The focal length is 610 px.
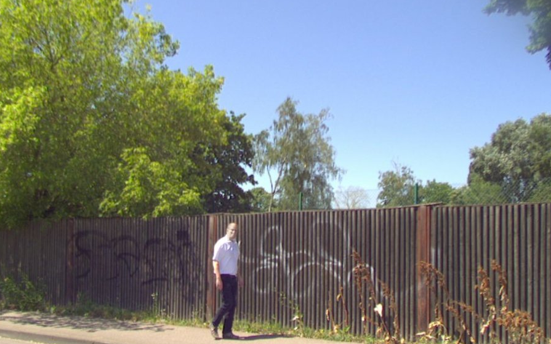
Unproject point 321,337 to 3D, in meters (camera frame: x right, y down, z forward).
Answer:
(0.72, 2.57, 9.73)

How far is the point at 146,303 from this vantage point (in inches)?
476

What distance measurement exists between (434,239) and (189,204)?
4.75 m

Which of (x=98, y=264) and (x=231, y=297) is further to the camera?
(x=98, y=264)

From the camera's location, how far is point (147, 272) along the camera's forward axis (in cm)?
1219

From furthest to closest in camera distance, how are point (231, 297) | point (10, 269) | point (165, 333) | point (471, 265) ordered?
point (10, 269) > point (165, 333) > point (231, 297) > point (471, 265)

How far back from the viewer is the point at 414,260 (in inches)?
372

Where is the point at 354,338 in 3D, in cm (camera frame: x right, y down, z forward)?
(122, 252, 951)

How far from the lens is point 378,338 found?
954 cm

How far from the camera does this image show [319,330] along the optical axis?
1007 cm

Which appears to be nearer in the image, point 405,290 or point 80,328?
point 405,290

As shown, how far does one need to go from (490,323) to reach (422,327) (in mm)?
1171

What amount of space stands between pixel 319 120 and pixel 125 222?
2729 inches

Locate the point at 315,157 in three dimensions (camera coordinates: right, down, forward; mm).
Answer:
(4752, -1674, 76566)

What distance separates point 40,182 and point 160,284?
3265 mm

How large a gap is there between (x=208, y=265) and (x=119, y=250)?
375 centimetres

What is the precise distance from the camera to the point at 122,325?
37.3 feet

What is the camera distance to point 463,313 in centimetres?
844

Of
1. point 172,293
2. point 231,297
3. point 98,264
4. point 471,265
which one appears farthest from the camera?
point 98,264

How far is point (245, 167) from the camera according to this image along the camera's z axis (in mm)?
66530

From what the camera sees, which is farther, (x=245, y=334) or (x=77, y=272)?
(x=77, y=272)

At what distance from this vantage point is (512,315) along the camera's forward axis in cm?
863

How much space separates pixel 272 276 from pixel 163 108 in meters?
4.66
